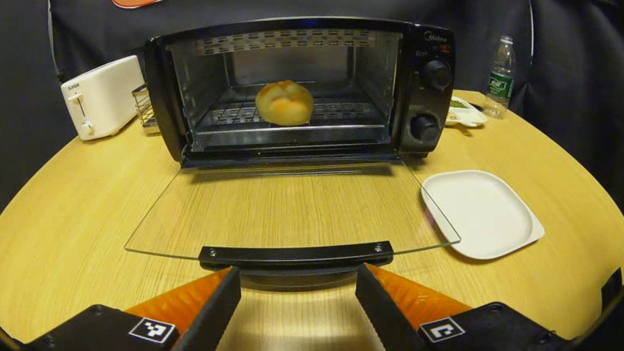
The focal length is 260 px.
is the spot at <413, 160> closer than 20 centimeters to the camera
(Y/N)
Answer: N.
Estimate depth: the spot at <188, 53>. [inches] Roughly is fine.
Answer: Approx. 9 inches.
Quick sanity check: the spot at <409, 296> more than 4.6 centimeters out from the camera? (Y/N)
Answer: Y.
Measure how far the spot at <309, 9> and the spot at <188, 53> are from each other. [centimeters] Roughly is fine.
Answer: Approx. 43 centimeters.
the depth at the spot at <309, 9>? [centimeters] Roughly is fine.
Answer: Approx. 50 centimeters.
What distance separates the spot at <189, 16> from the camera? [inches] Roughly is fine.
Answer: Approx. 18 inches.
